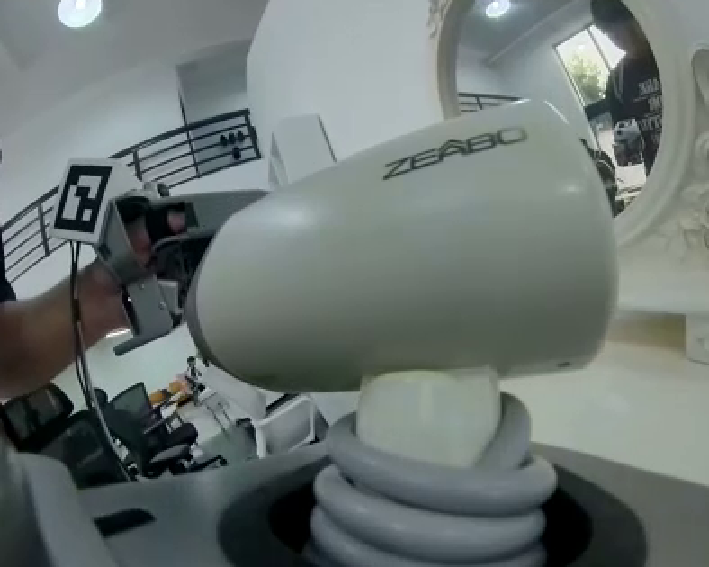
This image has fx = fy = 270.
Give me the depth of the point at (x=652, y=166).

9 inches

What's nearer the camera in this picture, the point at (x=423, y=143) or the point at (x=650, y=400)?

the point at (x=423, y=143)

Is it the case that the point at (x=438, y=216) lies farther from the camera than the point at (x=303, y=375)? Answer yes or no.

no

